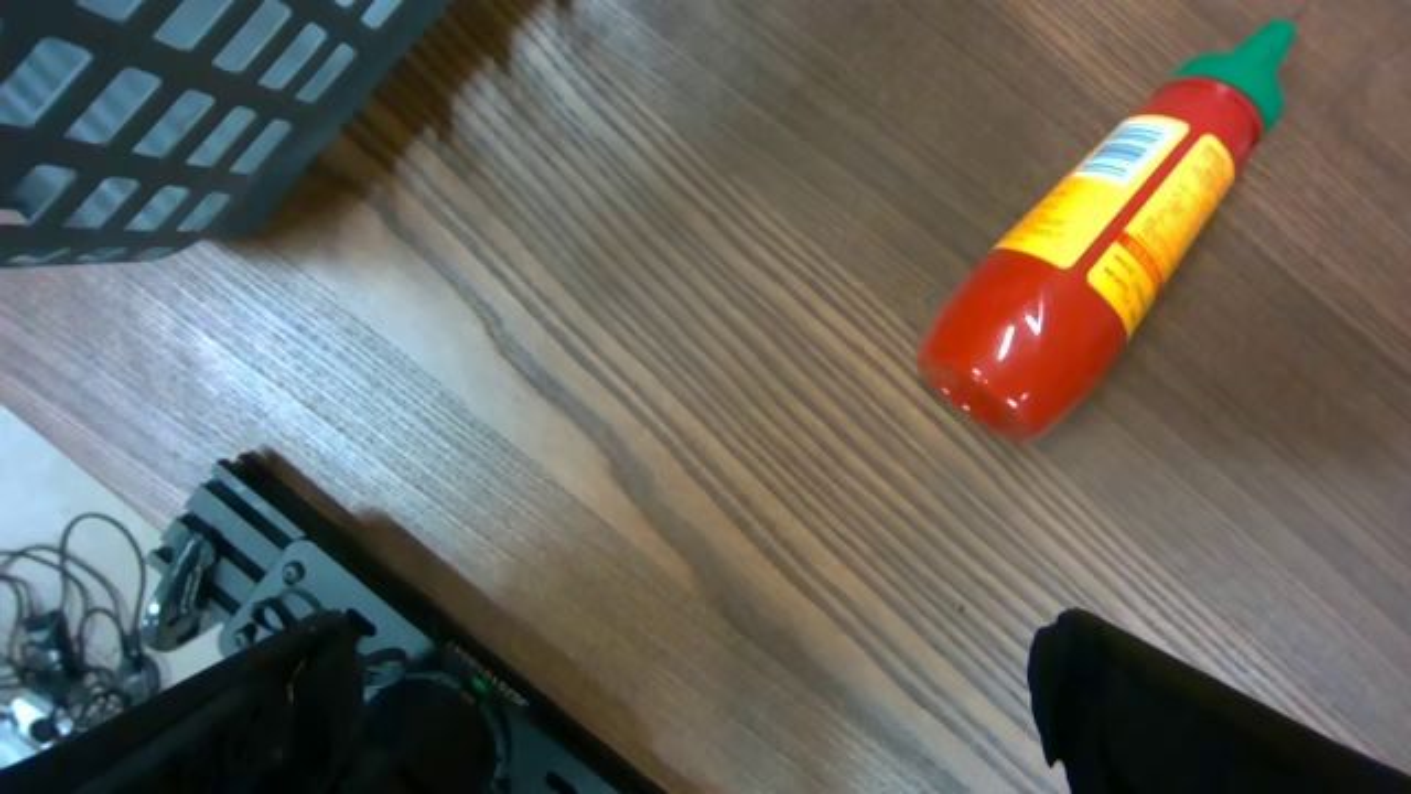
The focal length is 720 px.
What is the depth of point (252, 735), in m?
0.075
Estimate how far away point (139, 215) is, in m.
0.236
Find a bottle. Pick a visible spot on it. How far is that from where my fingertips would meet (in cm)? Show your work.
Where the fingertips would meet: at (700, 652), depth: about 9.5 cm
Bottle: at (1041, 318), depth: about 25.0 cm
Ahead = object depth - fingertip depth = 25.0 - 9.5 = 15.5 cm
Right of the fingertips: about 11.8 cm
Down from the fingertips: about -6.2 cm
Straight-line distance = sqrt(ahead^2 + right^2 + down^2) = sqrt(15.5^2 + 11.8^2 + (-6.2)^2) = 20.4 cm
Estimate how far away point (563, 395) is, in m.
0.318
